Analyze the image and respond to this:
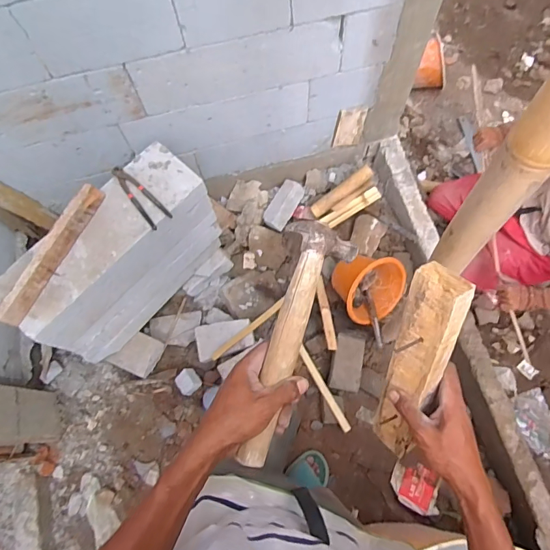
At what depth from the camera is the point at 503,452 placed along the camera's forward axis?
1324 millimetres

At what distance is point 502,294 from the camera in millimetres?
1383

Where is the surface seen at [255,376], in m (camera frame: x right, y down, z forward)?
(-0.022, 0.114, 0.472)

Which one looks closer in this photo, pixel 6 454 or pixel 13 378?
pixel 6 454

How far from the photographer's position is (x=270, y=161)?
5.367 feet

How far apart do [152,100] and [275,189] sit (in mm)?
683

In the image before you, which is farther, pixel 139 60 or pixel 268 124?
pixel 268 124

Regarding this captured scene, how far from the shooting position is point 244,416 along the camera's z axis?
0.441 m

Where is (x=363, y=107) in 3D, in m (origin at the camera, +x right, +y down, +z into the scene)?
(0.308, -0.580, 1.470)

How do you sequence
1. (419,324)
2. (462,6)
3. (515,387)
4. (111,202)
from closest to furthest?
1. (419,324)
2. (111,202)
3. (515,387)
4. (462,6)

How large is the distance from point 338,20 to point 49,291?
1.030 metres

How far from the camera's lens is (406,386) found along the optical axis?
20.51 inches

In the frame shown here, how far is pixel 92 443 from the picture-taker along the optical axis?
1.418m

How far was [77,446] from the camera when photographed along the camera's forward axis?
1405 millimetres

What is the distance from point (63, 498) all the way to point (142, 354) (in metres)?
0.506

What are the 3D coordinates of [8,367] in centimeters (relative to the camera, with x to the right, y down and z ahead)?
(-82.5, 28.8, 131.4)

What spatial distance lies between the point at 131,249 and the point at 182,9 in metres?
0.591

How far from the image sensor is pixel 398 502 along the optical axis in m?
1.375

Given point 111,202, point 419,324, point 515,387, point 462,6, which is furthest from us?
point 462,6

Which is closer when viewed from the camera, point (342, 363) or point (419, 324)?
point (419, 324)

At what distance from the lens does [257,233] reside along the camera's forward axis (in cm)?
170.6

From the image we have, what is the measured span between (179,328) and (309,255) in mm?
1169

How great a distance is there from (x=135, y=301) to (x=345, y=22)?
1.018 meters
